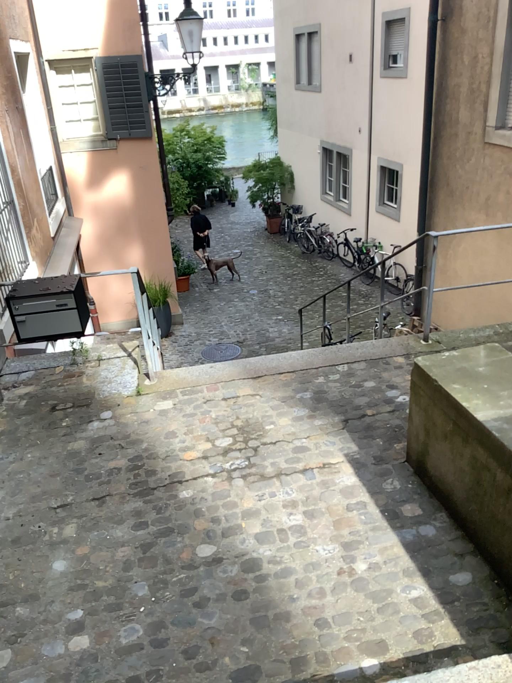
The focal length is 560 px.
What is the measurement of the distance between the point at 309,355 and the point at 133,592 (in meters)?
2.39

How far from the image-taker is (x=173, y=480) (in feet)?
10.5

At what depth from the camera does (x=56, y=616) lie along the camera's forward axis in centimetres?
243

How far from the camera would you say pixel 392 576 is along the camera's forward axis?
2.51 m

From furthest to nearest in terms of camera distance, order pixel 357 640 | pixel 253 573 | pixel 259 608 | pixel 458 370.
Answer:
1. pixel 458 370
2. pixel 253 573
3. pixel 259 608
4. pixel 357 640

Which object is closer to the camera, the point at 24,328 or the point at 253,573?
the point at 253,573

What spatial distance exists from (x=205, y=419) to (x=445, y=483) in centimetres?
159

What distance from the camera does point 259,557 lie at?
105 inches

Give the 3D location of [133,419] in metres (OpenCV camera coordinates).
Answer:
(-0.82, 0.57, 3.79)

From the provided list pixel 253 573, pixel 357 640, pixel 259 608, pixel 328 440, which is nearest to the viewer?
pixel 357 640

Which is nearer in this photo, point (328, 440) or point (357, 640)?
point (357, 640)

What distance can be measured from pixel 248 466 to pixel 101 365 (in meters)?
1.77

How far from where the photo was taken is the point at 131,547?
2764 mm

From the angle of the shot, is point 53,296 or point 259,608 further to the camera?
point 53,296

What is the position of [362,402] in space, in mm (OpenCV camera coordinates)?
(731, 466, 3816)

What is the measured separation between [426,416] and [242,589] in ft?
4.08

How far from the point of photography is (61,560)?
2707 mm

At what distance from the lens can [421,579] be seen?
98.0 inches

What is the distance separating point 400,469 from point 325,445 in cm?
47

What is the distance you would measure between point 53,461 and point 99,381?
3.08 ft

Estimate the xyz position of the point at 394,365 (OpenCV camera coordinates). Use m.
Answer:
(1.06, 0.24, 4.26)

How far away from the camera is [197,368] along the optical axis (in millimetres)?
4367

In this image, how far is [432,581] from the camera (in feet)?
8.11
